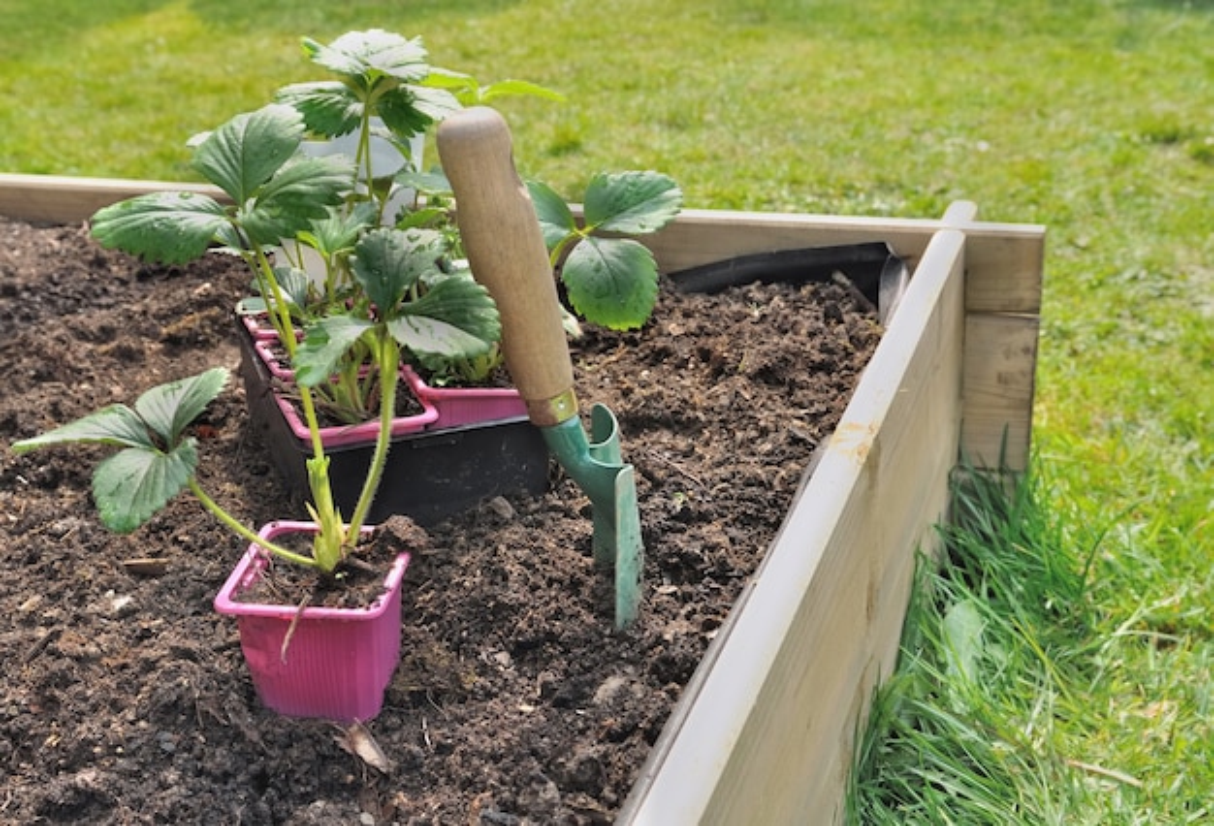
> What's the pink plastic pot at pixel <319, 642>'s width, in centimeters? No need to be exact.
about 9 centimeters
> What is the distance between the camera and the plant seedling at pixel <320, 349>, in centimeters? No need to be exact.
about 101 centimeters
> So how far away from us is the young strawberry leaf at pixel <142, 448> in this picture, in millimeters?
about 1029 millimeters
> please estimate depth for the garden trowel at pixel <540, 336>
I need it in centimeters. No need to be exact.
about 108 centimeters
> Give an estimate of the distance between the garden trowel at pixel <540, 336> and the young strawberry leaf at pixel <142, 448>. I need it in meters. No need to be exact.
about 0.20 meters
